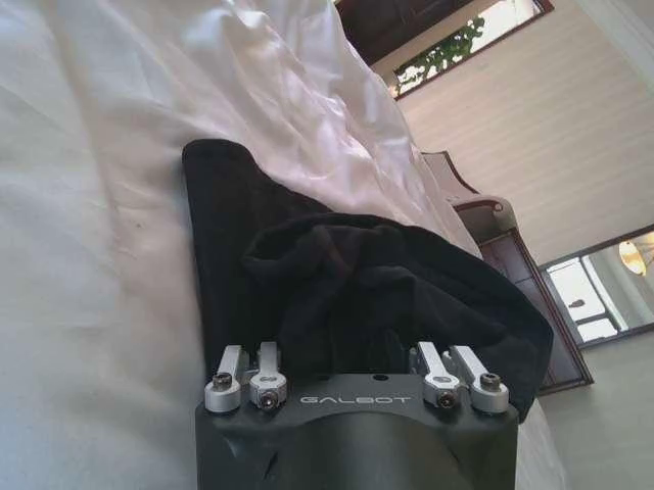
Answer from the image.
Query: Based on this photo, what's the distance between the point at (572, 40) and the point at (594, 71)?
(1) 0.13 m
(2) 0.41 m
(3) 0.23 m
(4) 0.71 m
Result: (2) 0.41 m
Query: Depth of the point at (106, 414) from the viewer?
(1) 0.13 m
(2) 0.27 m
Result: (1) 0.13 m
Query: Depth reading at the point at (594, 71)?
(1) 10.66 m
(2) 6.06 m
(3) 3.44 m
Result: (3) 3.44 m
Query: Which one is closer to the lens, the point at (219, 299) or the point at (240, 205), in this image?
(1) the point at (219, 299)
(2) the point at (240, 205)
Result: (1) the point at (219, 299)
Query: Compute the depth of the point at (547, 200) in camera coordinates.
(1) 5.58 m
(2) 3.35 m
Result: (2) 3.35 m
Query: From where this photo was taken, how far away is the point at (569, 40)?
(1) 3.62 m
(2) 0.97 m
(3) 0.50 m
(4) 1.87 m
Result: (1) 3.62 m
